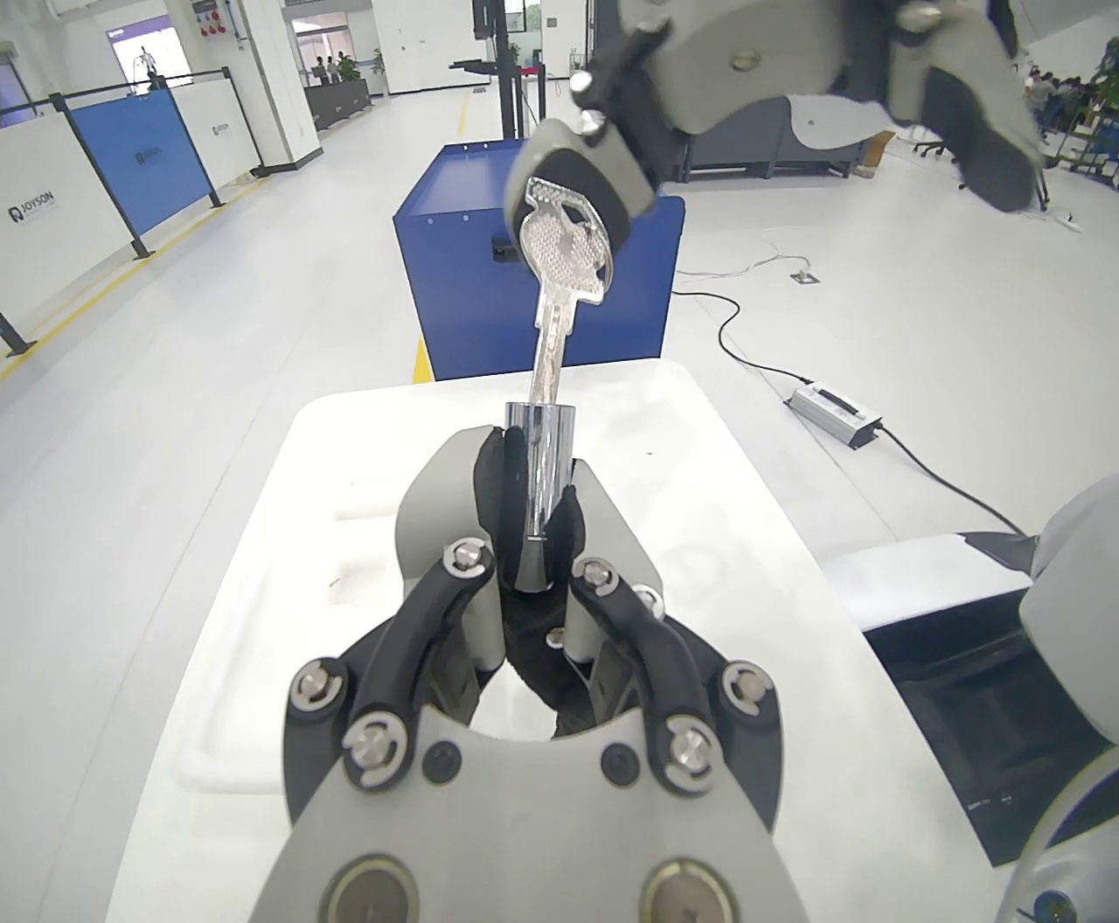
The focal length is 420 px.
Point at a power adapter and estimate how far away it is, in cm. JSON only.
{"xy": [837, 414], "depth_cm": 137.6}
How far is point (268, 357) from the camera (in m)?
1.940
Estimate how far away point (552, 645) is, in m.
0.109
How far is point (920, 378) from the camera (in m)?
1.603
